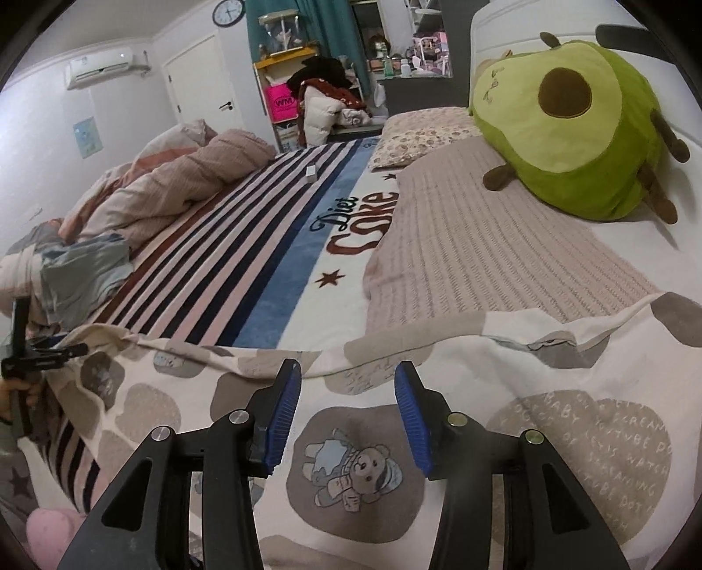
Prompt: Camera-wise, pixel [211, 224] or pixel [249, 375], which is closer?
Response: pixel [249, 375]

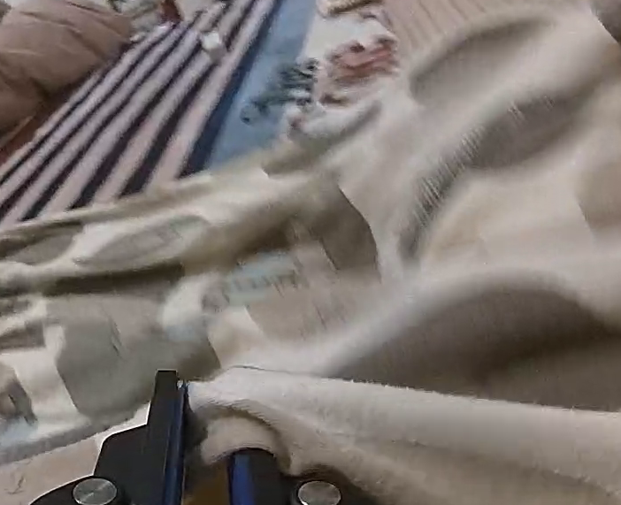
Prompt: Camera-wise, pixel [252, 6] or pixel [239, 355], which is closer?
Response: pixel [239, 355]

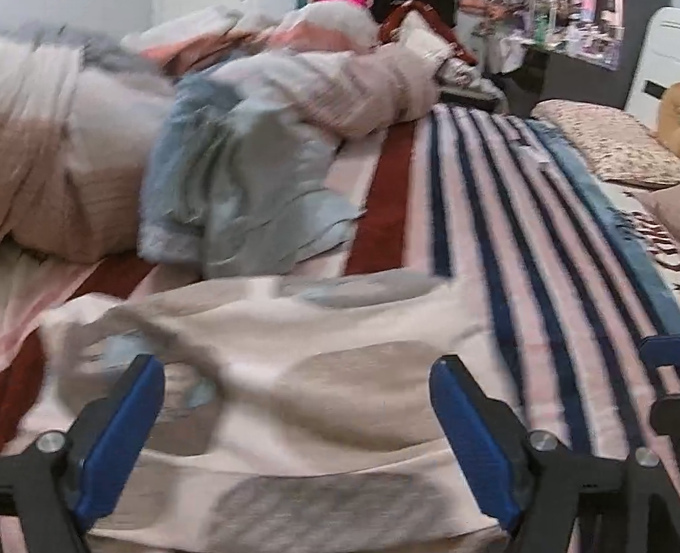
Prompt: Camera-wise, pixel [23, 19] or pixel [91, 236], which is closer?
Response: pixel [91, 236]

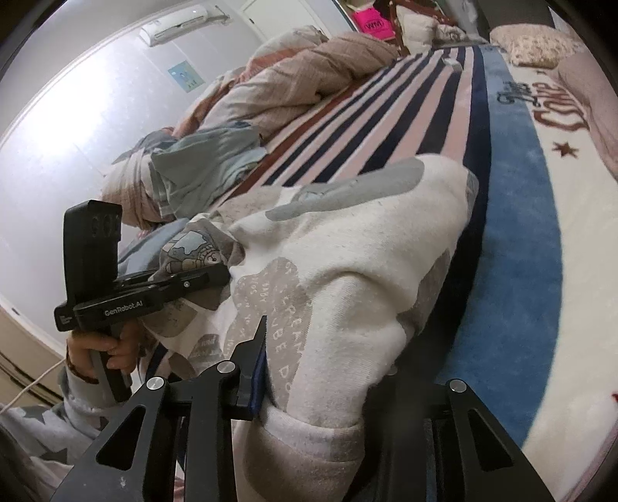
Prompt: Camera-wise, pixel [219, 85] or pixel [398, 345], which is closer?
Response: pixel [398, 345]

